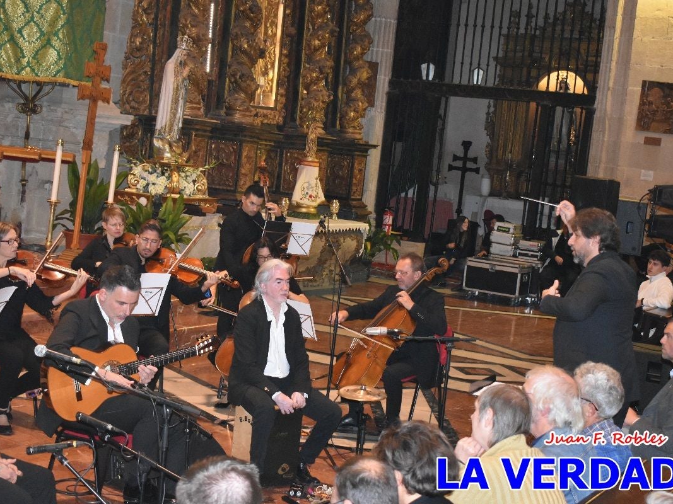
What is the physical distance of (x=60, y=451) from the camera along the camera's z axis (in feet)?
14.2

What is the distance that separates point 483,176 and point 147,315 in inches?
541

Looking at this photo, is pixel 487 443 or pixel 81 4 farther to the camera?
pixel 81 4

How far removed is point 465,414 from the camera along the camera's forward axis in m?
7.48

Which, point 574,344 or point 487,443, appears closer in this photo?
point 487,443

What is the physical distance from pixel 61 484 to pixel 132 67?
23.5ft

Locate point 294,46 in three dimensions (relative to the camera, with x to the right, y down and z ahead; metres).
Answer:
(-0.60, -2.96, 13.83)

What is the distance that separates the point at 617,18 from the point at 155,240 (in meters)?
10.2

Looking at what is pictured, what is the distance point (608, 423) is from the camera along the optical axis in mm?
4429

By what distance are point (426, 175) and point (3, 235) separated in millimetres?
10798

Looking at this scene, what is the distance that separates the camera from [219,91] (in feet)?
41.3

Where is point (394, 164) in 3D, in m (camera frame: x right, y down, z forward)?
(0.98, -1.47, 16.14)

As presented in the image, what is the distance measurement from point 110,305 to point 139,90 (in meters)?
6.76

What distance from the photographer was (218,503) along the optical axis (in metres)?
2.79

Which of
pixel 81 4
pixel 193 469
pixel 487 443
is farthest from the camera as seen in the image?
pixel 81 4

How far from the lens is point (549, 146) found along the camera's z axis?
15180mm

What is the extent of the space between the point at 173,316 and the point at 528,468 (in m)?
5.15

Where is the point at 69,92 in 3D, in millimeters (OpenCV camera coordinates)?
(-3012, -1805, 10786)

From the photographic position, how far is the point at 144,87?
1154 cm

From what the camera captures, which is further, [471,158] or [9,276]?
[471,158]

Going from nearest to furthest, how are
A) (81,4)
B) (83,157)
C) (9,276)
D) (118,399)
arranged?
(118,399) → (9,276) → (83,157) → (81,4)

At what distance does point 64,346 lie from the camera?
4996 mm

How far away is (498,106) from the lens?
64.5ft
